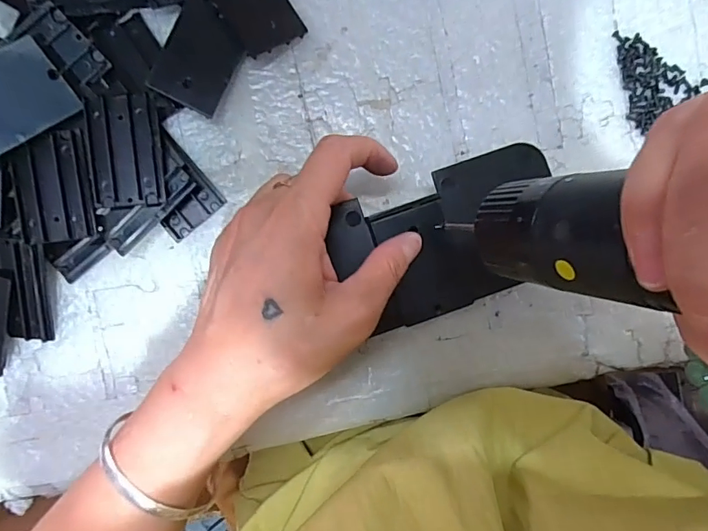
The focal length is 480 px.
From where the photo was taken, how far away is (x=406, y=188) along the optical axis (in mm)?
273

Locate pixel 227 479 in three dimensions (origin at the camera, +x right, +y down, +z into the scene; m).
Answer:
(-0.114, 0.193, 0.421)

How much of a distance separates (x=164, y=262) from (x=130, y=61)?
0.355 ft

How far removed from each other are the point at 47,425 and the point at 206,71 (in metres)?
0.21

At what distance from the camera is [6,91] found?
23.5 cm

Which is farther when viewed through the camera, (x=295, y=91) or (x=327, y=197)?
(x=295, y=91)

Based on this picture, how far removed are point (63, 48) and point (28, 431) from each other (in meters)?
0.20

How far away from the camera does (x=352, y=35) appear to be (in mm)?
274

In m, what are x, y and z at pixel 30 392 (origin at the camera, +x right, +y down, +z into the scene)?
(-0.179, 0.071, 0.265)

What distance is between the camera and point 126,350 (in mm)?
266

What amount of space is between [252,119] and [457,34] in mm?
125

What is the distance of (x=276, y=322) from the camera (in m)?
0.19

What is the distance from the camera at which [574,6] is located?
0.906 feet

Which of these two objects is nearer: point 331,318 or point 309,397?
point 331,318

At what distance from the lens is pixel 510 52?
10.89 inches

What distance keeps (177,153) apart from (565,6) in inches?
9.13

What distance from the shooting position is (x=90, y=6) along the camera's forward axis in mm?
261

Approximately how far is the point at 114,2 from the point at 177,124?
0.07 meters

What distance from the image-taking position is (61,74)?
0.24 m

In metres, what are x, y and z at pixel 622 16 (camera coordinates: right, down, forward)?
(0.153, -0.141, 0.276)

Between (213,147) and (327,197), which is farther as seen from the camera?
(213,147)
